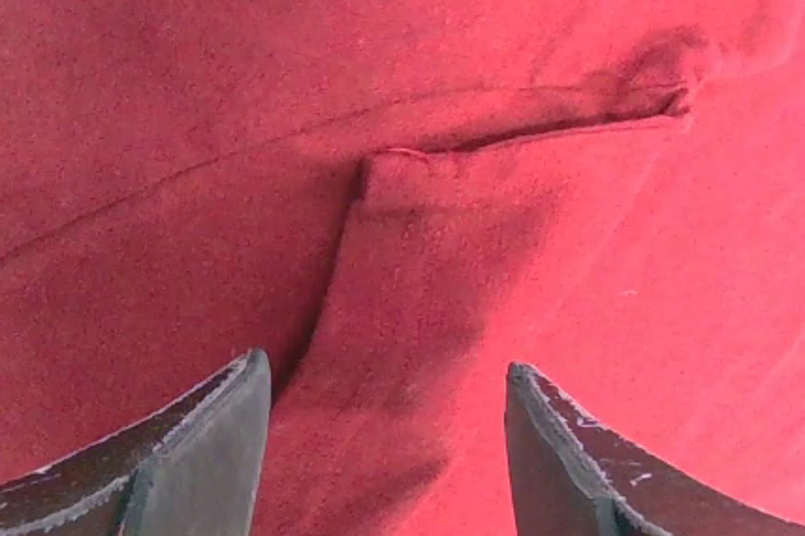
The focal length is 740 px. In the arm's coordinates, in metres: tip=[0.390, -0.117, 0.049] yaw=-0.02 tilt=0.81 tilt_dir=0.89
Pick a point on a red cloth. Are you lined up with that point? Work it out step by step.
Red cloth: at (173, 104)
Where the gripper would land if lowered straight down: (326, 337)
Gap right in the picture ≈ -0.030 m
Gap up in the picture ≈ 0.052 m
Picture right, in the arm's axes = (cos(yaw), sin(yaw)) = (cos(-0.02), sin(-0.02)) = (1.000, -0.020)
Picture up, in the arm's axes = (-sin(yaw), cos(yaw)) = (0.020, 1.000)
Move = gap right * picture right + gap up * picture up = -0.030 * (1.000, -0.020) + 0.052 * (0.020, 1.000) = (-0.029, 0.053) m
Target = tip + move = (0.390, -0.117) + (-0.029, 0.053) = (0.361, -0.064) m
Distance to move = sqrt((-0.029)^2 + 0.053^2) = 0.060 m
Lined up (within 0.02 m)? 0.060 >= 0.02, so no
